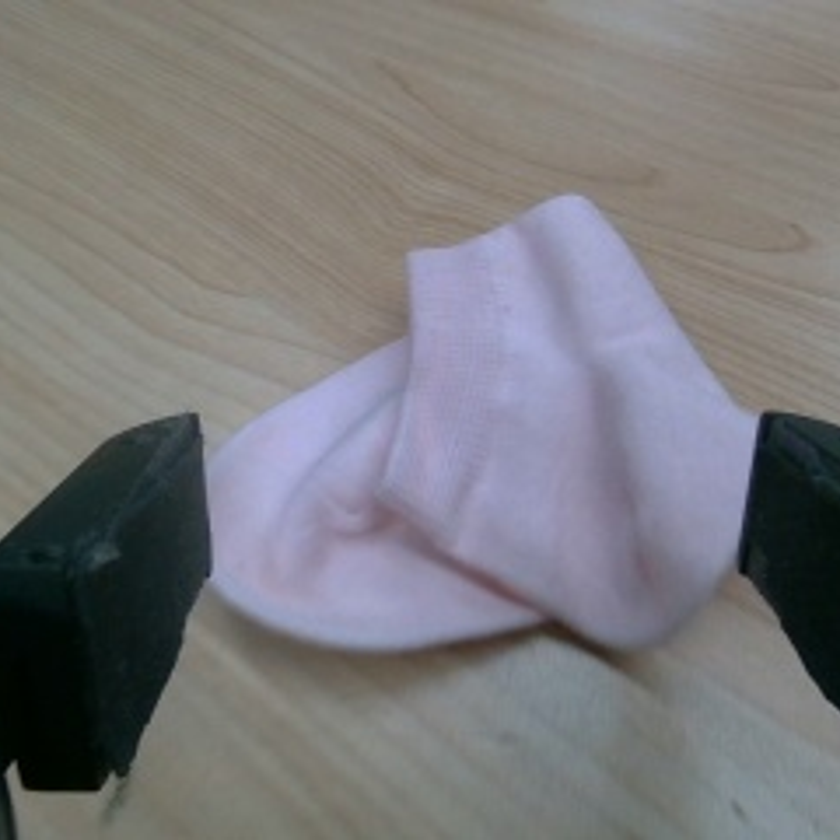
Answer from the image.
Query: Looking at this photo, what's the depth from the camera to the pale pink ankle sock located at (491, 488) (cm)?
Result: 14.4 cm
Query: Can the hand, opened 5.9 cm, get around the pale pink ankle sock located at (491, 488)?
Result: No
